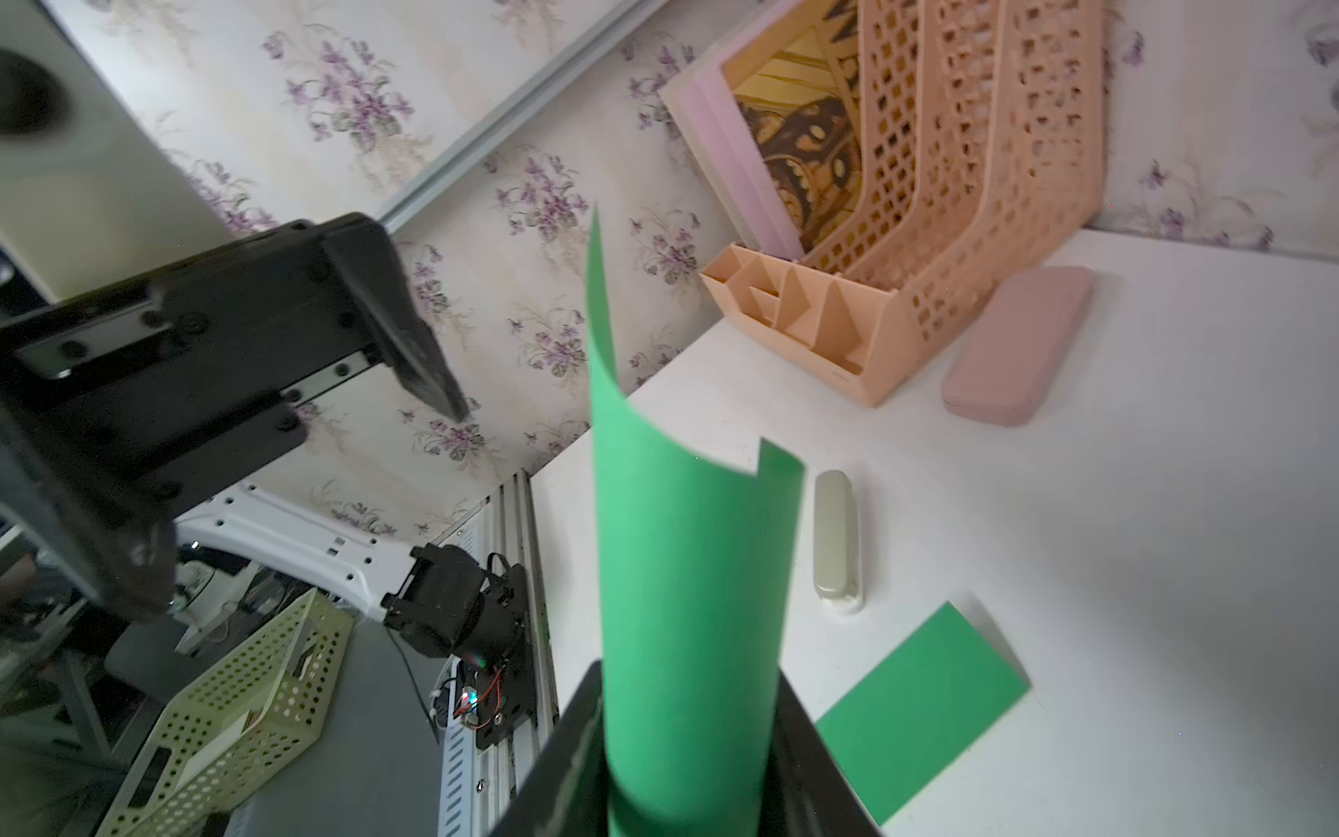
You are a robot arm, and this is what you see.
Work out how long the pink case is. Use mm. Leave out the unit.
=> 162
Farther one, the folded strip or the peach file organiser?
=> peach file organiser
